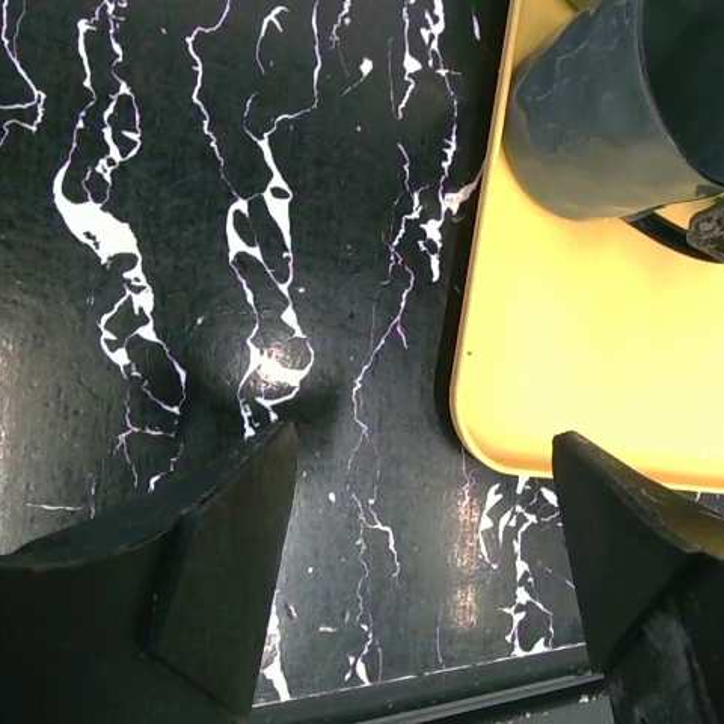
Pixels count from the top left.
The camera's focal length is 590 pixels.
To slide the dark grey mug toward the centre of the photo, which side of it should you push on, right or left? right
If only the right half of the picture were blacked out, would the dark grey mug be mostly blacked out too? yes
